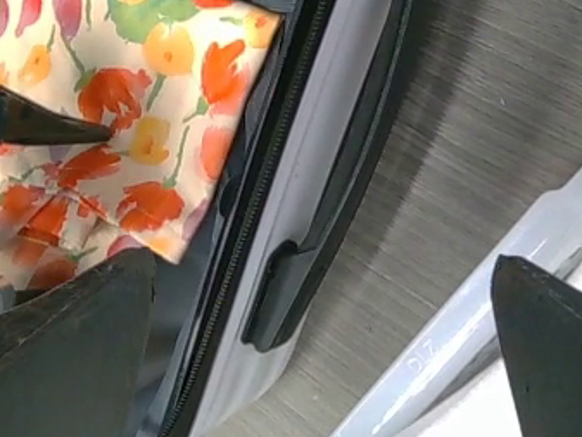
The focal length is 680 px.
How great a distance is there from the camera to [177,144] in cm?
33.6

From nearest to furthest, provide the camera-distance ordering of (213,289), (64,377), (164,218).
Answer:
1. (64,377)
2. (213,289)
3. (164,218)

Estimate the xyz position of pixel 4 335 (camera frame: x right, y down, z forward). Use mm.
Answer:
(-39, 16, 96)

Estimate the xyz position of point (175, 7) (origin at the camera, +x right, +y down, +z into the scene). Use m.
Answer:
(-0.057, -0.104, 0.328)

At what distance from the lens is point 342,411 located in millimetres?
370

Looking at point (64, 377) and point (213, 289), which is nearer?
point (64, 377)

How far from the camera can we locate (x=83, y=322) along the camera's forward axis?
10.9 centimetres

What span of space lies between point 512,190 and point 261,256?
0.409 feet

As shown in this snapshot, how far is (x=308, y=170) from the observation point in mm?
262

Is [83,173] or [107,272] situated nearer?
[107,272]

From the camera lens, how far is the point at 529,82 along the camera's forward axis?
297 mm

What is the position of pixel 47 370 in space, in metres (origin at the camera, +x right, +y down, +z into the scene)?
(-0.034, 0.021, 0.098)

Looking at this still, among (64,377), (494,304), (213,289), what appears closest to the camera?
(64,377)

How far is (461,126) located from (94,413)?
24.2 centimetres

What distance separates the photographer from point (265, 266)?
271mm

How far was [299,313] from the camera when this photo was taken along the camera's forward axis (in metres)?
0.30

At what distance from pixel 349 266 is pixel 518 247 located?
0.490 feet

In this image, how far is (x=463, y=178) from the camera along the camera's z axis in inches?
12.57

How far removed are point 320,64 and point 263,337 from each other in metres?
0.12

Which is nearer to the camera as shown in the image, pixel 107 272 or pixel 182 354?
pixel 107 272

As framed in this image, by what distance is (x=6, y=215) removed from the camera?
373 millimetres

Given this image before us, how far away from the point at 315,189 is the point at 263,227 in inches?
1.18

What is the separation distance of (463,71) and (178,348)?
0.583 feet
